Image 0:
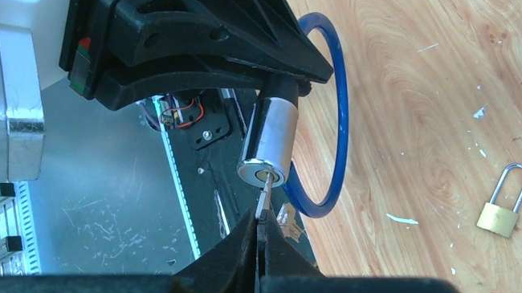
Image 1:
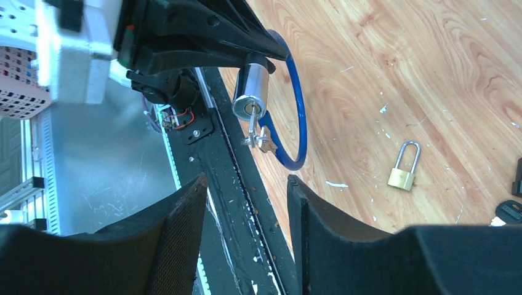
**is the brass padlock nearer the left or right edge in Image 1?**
right

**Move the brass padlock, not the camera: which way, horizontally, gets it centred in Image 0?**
left

